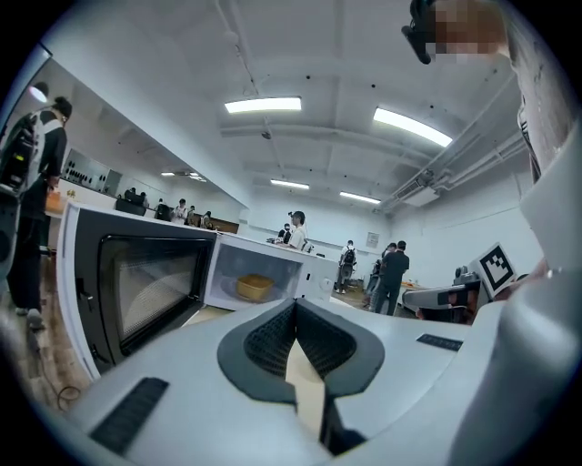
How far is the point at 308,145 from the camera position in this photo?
9.879 feet

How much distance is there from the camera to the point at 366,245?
4.662m

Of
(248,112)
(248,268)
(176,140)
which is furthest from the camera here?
(248,112)

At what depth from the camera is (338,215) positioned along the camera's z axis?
4.929 m

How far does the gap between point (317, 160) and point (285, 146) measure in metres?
0.949

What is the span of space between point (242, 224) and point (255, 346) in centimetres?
534.8

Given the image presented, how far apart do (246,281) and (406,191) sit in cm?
419.8

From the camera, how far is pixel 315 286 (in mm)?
451

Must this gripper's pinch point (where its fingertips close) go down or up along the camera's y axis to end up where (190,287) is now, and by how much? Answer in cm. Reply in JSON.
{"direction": "down", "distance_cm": 9.0}

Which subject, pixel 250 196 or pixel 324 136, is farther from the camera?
pixel 250 196

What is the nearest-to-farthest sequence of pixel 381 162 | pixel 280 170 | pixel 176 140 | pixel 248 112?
pixel 176 140, pixel 248 112, pixel 381 162, pixel 280 170

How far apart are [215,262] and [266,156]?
161.31 inches

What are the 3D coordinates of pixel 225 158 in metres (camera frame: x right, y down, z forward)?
(-1.833, -2.027, 3.312)

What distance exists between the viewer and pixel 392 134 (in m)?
2.035

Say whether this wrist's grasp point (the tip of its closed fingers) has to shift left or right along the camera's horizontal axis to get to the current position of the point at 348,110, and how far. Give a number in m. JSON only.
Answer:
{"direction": "right", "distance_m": 1.018}

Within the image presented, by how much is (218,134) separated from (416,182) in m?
4.912

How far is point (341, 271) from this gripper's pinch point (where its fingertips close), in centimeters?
417.0

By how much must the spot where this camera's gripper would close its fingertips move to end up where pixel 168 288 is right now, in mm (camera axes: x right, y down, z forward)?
(-252, 58, 95)

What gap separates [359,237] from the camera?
4732 millimetres

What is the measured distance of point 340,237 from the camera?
188.90 inches

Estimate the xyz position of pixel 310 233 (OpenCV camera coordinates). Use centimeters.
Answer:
(65.8, 5.1, 491.9)

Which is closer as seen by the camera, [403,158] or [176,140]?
[176,140]

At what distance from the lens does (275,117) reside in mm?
2403

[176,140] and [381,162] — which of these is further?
[381,162]

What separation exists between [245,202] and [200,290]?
4.849 meters

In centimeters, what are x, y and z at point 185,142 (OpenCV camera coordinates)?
(-214.1, -179.2, 202.8)

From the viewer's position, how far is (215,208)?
429.6 cm
